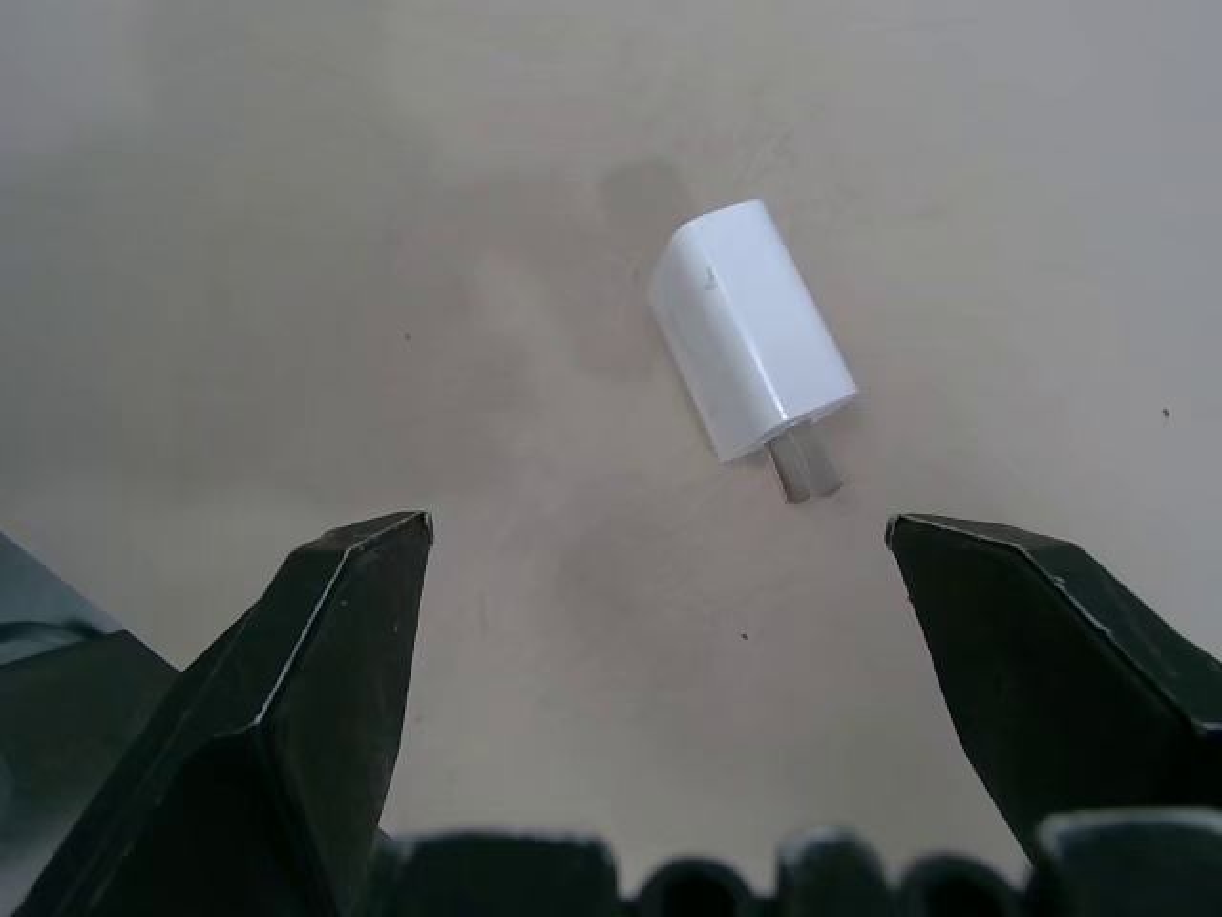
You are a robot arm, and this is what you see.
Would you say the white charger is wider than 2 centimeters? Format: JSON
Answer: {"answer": true}
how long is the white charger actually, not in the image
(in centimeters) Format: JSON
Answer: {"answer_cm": 6}
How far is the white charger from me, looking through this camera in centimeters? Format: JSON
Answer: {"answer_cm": 15}
